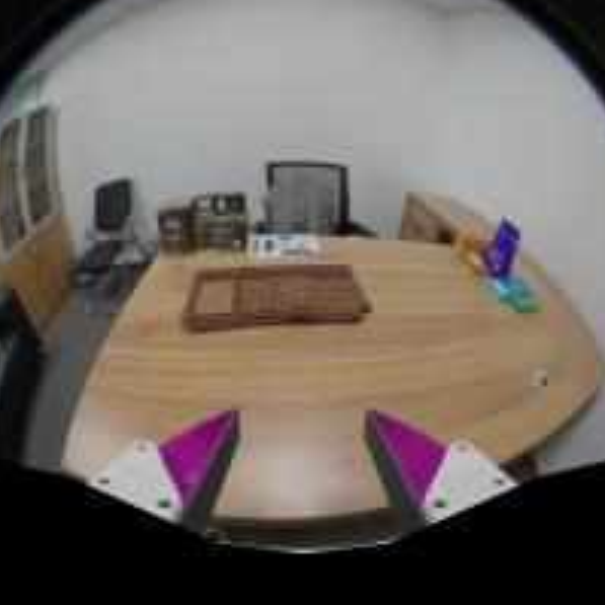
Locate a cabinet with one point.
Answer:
(25, 202)

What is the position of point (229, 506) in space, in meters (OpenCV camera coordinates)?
(-0.089, 0.243, 0.239)

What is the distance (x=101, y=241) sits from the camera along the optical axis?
157.9 centimetres

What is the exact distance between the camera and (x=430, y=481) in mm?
73

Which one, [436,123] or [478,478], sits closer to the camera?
[478,478]

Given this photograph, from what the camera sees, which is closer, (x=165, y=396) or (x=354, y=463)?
(x=354, y=463)

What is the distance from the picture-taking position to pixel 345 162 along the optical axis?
1668mm

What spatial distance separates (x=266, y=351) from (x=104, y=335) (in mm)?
1543

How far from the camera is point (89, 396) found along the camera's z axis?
1.066 ft

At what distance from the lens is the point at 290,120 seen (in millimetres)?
1443

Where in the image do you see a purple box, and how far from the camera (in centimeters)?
[506,247], 64.9 centimeters

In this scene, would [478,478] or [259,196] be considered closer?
[478,478]

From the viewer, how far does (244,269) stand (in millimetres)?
607

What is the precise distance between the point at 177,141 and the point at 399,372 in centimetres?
186.4

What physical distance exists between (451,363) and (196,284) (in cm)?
55.0

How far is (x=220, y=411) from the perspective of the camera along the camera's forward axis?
347 millimetres

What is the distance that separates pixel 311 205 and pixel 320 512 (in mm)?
1124

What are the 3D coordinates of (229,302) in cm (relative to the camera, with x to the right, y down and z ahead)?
(-14.4, -0.1, 51.4)

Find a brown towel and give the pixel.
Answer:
(278, 296)

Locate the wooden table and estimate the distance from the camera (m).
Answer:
(329, 369), 0.421 m

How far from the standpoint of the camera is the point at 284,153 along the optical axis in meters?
1.589
